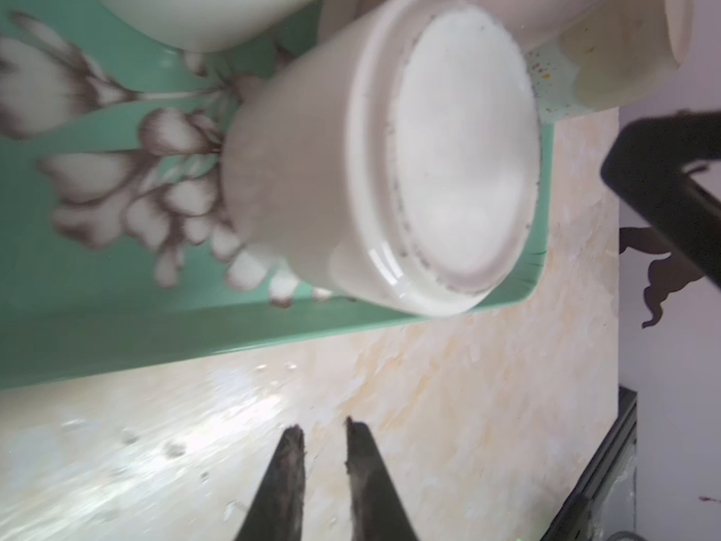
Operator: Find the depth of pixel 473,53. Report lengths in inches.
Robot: 3.4 in
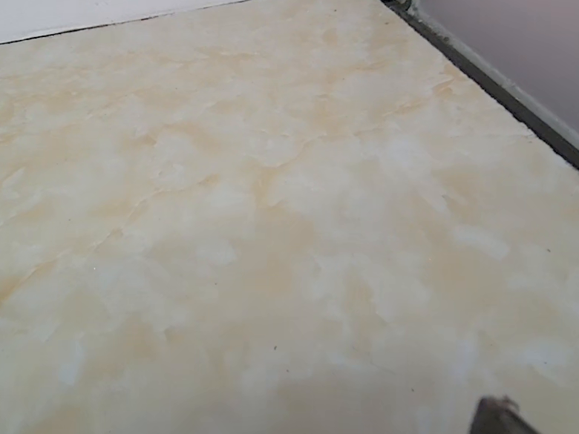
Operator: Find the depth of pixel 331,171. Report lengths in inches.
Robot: 11.8 in
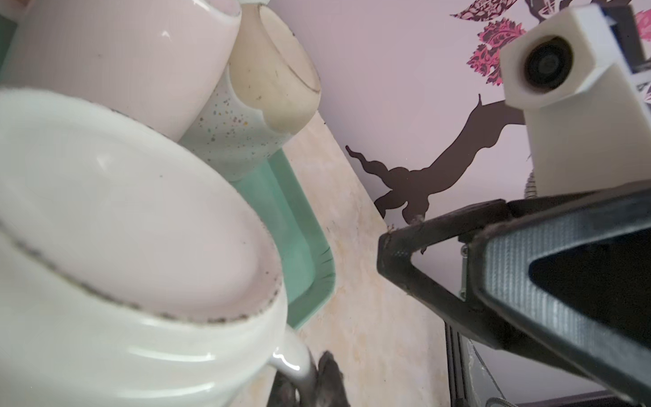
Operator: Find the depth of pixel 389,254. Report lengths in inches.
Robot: 5.2 in
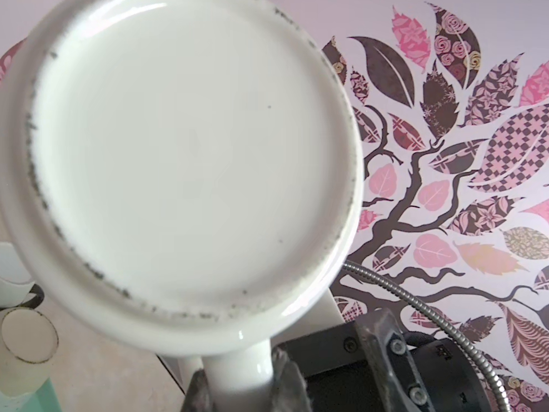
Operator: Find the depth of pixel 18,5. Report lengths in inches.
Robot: 18.4 in
